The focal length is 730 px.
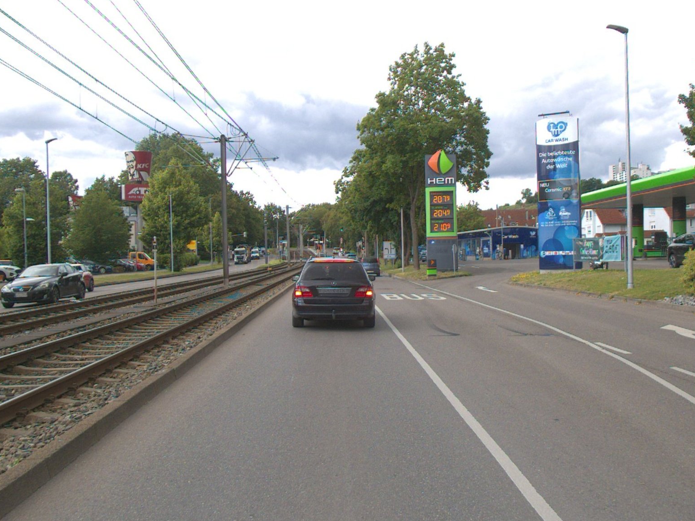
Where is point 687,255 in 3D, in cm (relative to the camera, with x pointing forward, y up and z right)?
(1947, 12, 909)

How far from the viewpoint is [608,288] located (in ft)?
80.9

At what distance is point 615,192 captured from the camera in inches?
2147

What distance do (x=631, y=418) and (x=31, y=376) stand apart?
741 cm

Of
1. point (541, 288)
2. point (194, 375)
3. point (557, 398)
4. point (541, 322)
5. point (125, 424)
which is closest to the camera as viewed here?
point (125, 424)

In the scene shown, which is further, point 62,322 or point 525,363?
point 62,322

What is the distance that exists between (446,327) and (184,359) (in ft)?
24.7

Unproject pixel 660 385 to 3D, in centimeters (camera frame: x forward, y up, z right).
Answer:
(888, -146, 382)

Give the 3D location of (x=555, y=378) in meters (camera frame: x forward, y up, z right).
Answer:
(9.41, -1.45, 2.69)

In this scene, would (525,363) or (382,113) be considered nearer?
(525,363)

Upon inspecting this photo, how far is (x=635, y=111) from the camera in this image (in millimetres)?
22747

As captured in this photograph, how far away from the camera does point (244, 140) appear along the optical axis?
36.8 metres

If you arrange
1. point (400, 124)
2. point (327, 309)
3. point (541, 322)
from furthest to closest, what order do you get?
point (400, 124) → point (541, 322) → point (327, 309)

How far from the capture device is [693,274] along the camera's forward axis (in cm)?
1912

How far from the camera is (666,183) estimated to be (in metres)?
46.3

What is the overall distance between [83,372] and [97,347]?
2.76 meters

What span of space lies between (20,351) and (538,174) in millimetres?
29434

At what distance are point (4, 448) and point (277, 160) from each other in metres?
31.8

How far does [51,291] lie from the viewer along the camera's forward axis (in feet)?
84.6

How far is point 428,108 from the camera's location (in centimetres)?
5140

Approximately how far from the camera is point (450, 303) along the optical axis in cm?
2418

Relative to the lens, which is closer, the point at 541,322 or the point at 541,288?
the point at 541,322

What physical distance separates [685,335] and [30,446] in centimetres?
1169
